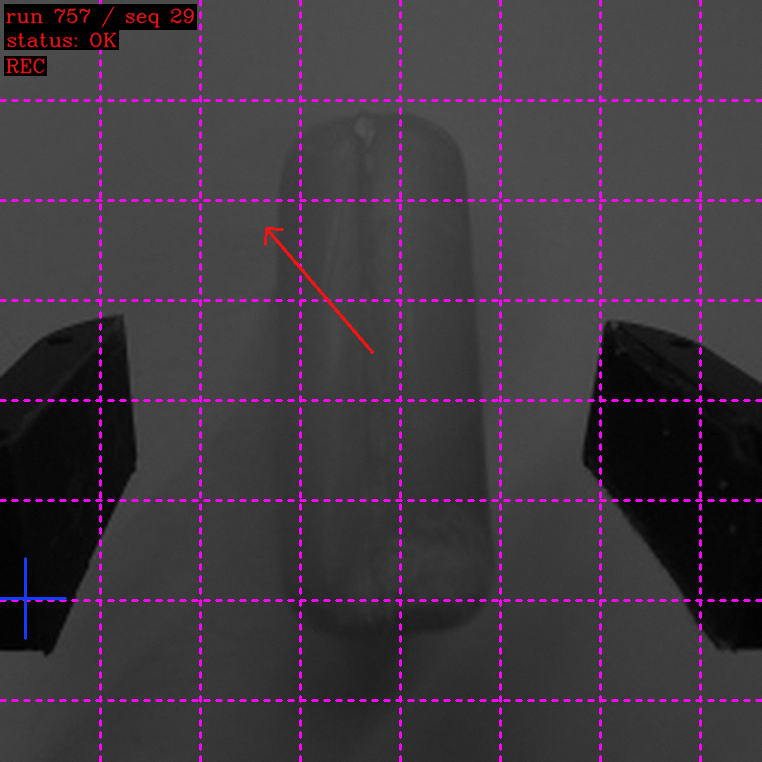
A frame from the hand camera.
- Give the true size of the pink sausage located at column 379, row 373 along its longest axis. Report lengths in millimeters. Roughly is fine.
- 75 millimeters
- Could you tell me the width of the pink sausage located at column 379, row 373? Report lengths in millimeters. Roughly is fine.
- 28 millimeters
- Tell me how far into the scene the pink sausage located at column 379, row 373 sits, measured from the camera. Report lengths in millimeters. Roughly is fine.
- 95 millimeters
